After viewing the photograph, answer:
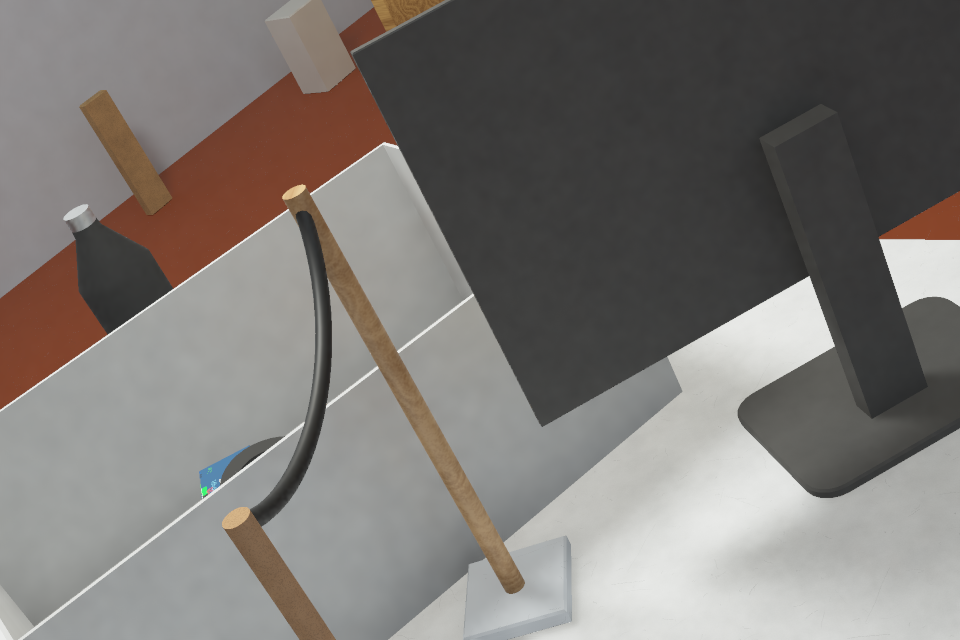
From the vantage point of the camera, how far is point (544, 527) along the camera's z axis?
4.165 ft

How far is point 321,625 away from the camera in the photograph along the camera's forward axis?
2.622 feet

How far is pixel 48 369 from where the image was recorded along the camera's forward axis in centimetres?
363.2

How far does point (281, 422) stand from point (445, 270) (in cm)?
25.8

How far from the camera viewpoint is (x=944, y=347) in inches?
48.25

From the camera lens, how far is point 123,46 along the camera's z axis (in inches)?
173.65

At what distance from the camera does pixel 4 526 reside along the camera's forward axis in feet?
4.725

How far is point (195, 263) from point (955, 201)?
204.2 centimetres

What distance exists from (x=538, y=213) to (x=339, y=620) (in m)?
0.398

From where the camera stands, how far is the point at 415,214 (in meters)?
1.610

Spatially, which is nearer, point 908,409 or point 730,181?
point 730,181

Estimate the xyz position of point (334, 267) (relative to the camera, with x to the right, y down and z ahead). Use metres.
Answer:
(-0.105, -0.038, 1.028)

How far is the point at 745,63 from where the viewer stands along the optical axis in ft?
3.466

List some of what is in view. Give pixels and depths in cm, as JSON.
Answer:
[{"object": "monitor", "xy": [694, 195], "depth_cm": 108.8}]

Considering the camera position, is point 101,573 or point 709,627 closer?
point 709,627

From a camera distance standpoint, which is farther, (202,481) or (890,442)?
(202,481)

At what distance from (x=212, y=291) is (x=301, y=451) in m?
0.667

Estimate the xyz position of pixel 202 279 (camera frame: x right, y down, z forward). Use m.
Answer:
(-0.291, -0.042, 1.492)
